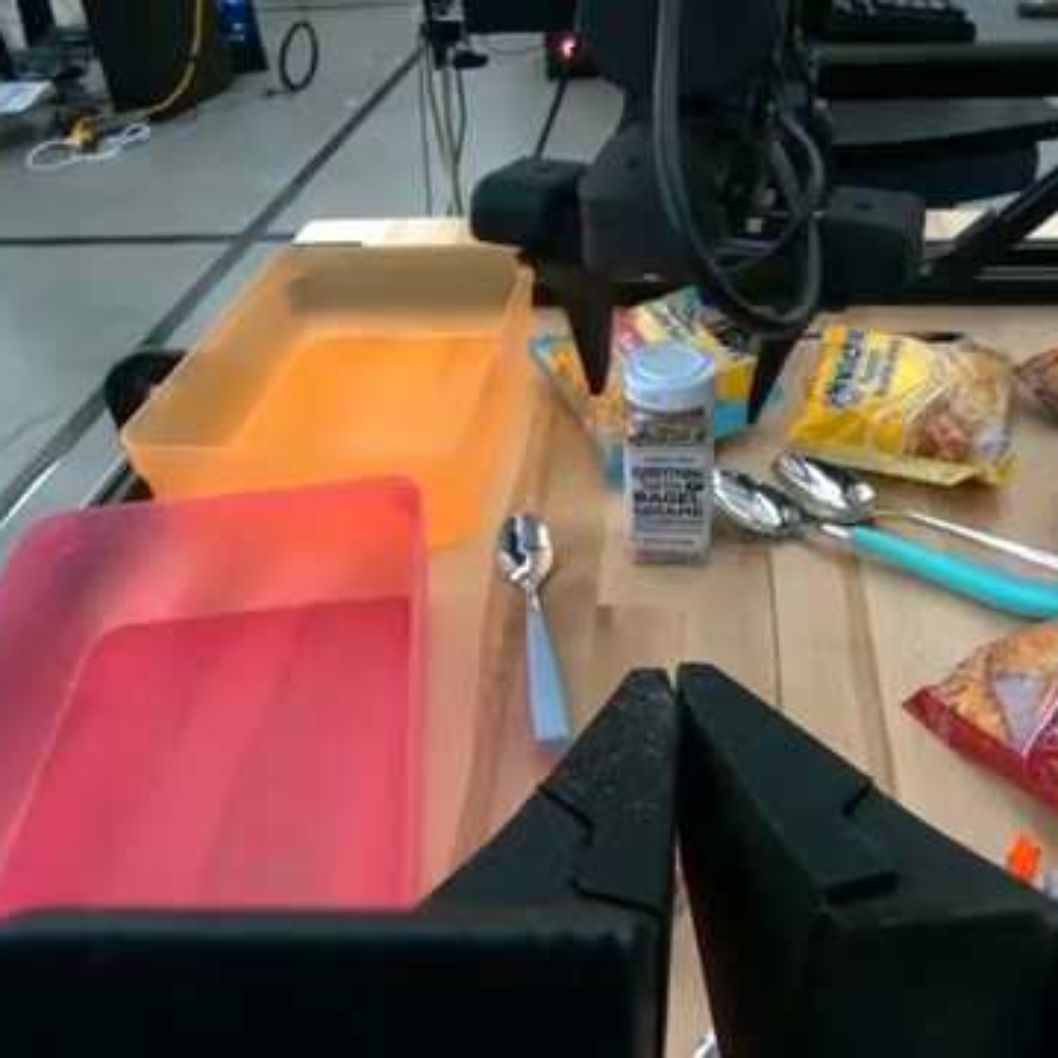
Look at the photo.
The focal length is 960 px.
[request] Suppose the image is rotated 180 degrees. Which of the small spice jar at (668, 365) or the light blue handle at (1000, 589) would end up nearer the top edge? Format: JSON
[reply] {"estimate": "the light blue handle"}
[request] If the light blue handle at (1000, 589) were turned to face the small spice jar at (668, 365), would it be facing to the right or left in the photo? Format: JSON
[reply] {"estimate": "left"}
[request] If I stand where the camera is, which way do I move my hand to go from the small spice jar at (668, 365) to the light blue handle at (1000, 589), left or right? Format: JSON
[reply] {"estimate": "right"}
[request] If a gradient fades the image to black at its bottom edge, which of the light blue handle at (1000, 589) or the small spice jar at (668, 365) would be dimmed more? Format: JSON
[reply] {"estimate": "the light blue handle"}
